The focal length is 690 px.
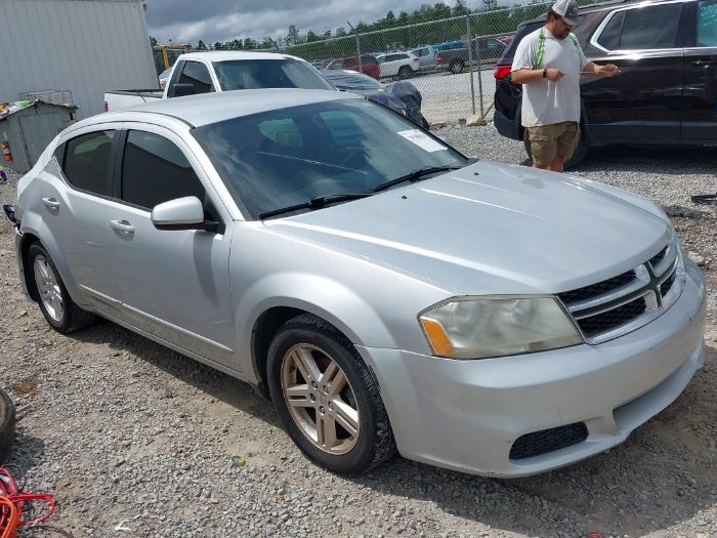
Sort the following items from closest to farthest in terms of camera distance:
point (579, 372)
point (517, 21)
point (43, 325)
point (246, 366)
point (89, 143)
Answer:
point (579, 372) < point (246, 366) < point (89, 143) < point (43, 325) < point (517, 21)

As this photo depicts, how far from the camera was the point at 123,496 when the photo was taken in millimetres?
3012

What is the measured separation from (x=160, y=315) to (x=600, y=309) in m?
2.24

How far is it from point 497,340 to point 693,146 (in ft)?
20.5

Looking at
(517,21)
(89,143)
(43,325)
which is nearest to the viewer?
(89,143)

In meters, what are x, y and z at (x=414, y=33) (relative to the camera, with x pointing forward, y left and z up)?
(19.32, -1.55, 6.57)

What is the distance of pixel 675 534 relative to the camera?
8.10 ft

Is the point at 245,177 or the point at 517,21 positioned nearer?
the point at 245,177

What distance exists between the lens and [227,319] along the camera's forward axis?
318cm

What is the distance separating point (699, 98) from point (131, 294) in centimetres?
623

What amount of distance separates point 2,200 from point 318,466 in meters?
9.41

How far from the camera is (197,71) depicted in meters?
9.18

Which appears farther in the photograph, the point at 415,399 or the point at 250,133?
the point at 250,133

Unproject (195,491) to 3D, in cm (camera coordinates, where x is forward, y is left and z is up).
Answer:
(299, 72, -97)

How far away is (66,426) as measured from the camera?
3653mm

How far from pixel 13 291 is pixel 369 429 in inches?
179

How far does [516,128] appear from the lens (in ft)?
28.2

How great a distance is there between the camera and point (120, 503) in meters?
2.96

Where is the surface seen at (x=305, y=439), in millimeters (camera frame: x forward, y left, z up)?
(3044, 235, -756)

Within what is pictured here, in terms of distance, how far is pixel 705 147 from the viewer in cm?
820

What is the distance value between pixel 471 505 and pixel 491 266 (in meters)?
0.96

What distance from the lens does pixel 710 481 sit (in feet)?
8.92

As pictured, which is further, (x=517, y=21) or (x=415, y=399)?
(x=517, y=21)
